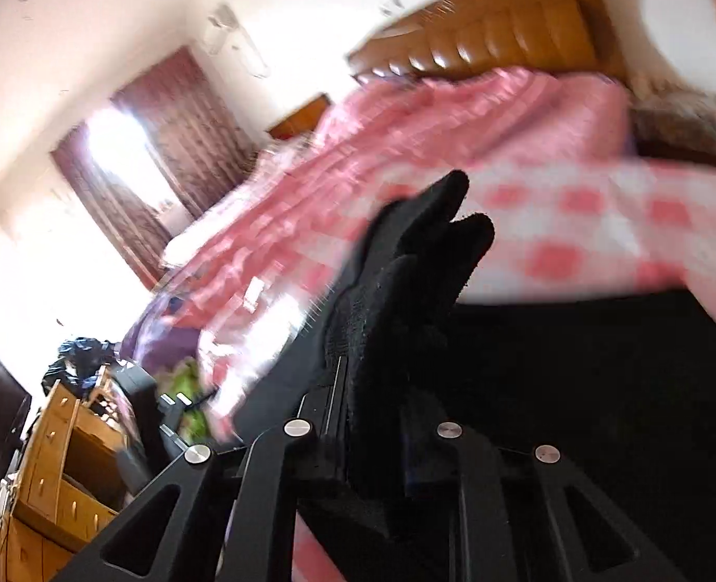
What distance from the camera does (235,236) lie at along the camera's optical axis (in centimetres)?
102.5

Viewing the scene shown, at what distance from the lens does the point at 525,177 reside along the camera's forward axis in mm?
418

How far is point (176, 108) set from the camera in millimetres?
3062

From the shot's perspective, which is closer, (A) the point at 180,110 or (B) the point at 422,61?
(B) the point at 422,61

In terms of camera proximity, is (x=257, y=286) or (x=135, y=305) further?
(x=135, y=305)

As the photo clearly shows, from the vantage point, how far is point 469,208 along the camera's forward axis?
0.443 metres

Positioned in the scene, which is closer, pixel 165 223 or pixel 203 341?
pixel 203 341

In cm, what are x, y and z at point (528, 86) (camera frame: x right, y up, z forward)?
(63.5, 77.0, 90.4)

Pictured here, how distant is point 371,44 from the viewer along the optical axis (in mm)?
1697

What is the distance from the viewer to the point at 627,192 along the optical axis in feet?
0.917

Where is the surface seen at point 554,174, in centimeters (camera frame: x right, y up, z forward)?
(28.4, 17.0, 38.3)

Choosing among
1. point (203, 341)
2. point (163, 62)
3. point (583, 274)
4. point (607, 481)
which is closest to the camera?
point (607, 481)

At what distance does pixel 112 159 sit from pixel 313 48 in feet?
8.601

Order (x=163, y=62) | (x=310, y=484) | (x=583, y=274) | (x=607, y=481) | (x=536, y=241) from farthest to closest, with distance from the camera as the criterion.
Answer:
(x=163, y=62) > (x=536, y=241) > (x=583, y=274) > (x=607, y=481) > (x=310, y=484)

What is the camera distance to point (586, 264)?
262 mm

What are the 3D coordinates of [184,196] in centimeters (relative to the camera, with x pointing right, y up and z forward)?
(-210.5, 112.9, 337.1)

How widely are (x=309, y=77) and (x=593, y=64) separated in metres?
2.322

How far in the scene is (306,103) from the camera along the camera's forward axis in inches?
104.78

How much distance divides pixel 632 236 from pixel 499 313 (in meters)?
0.179

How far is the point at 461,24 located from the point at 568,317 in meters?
1.731

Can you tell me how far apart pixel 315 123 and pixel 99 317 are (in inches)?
120.21

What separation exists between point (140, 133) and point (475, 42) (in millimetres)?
3675

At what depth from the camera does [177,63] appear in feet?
9.454
